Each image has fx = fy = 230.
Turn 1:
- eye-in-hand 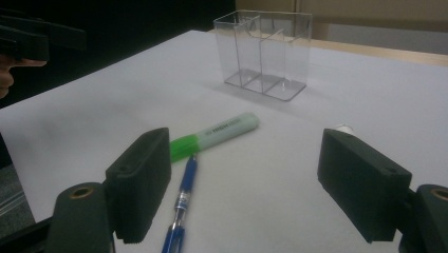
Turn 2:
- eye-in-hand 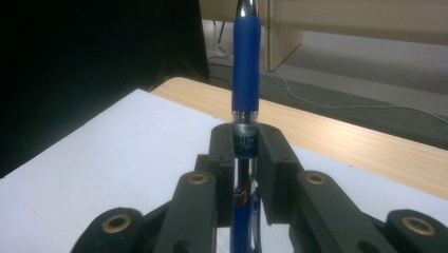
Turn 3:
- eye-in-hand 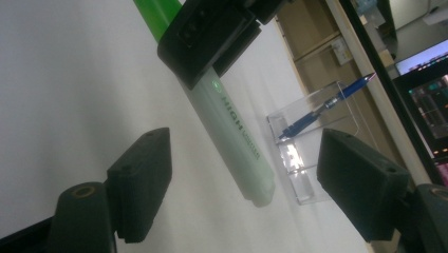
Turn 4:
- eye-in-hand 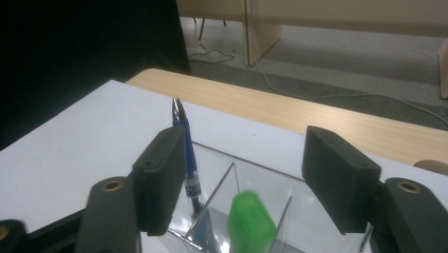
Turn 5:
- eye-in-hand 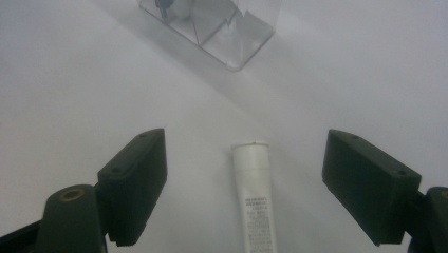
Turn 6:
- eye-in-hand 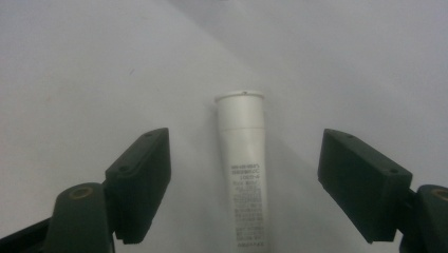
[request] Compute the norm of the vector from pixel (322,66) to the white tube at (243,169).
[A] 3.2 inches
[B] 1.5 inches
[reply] A
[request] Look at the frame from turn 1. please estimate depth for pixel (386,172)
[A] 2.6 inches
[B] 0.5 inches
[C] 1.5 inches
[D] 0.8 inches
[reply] A
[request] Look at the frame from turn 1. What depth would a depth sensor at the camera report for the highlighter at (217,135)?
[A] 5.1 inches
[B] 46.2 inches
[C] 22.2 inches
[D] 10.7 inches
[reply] D
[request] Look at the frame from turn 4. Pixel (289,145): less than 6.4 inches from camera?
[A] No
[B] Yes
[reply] A
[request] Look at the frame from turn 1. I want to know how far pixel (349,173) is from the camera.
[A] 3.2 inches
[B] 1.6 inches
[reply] A
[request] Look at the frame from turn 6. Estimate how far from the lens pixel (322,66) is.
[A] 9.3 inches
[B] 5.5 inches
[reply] B
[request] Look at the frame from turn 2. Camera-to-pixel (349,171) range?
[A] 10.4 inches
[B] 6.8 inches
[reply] A
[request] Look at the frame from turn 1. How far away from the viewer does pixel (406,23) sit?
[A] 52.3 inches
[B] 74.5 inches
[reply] A
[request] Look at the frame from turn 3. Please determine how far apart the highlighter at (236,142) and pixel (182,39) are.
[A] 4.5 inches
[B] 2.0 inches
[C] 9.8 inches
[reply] B
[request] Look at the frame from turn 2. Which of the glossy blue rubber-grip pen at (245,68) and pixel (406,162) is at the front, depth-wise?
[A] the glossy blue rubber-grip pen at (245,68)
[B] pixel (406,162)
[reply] A
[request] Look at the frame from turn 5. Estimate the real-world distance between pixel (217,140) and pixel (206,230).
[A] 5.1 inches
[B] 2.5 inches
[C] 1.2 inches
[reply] B
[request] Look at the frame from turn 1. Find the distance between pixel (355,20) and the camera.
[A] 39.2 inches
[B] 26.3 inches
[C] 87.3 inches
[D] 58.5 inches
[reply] D
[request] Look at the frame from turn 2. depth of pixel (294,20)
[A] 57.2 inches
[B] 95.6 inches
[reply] A
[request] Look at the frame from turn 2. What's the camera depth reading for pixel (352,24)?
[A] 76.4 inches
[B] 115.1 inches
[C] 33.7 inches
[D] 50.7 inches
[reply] D
